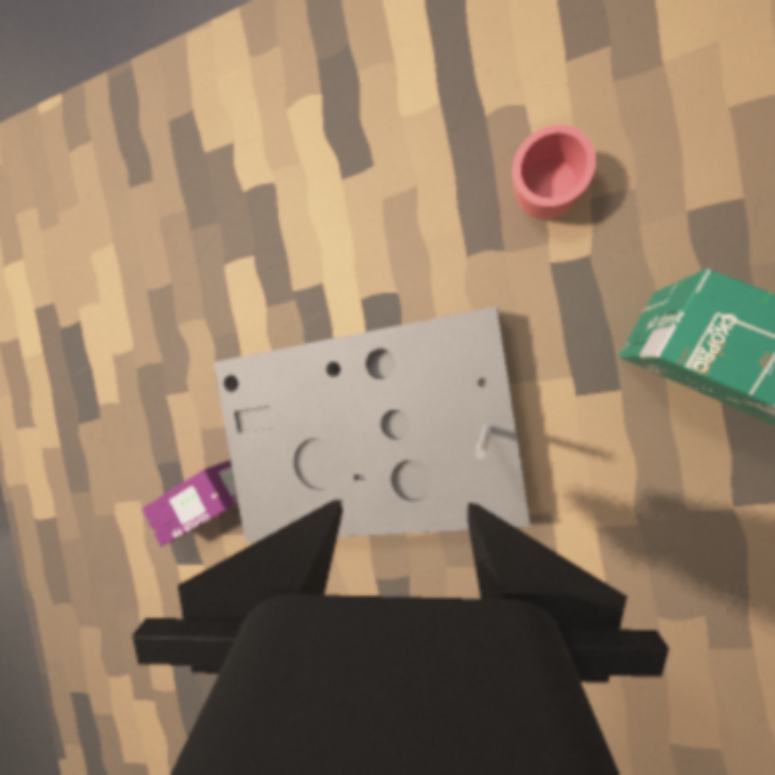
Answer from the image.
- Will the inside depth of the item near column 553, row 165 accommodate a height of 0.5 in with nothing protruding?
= yep
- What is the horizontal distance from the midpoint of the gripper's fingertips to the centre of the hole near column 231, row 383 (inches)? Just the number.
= 6.5
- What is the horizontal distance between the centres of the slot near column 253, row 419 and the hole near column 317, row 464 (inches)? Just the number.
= 2.3
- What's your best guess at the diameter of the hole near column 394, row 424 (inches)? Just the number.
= 0.8
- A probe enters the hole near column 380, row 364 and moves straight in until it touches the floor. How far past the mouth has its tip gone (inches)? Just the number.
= 0.4
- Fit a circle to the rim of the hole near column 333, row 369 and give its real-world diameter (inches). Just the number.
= 0.4
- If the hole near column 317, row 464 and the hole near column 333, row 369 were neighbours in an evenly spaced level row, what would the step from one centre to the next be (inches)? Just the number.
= 2.7
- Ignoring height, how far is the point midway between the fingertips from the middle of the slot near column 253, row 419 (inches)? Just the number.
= 5.6
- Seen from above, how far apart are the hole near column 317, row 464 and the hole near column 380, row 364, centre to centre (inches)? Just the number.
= 3.4
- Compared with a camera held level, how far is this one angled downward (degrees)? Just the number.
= 72
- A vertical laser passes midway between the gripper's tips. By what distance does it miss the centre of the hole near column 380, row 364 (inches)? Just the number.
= 2.8
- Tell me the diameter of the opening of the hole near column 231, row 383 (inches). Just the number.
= 0.5
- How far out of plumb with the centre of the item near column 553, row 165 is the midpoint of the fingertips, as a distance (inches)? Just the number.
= 7.1
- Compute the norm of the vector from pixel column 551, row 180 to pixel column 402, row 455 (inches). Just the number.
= 7.9
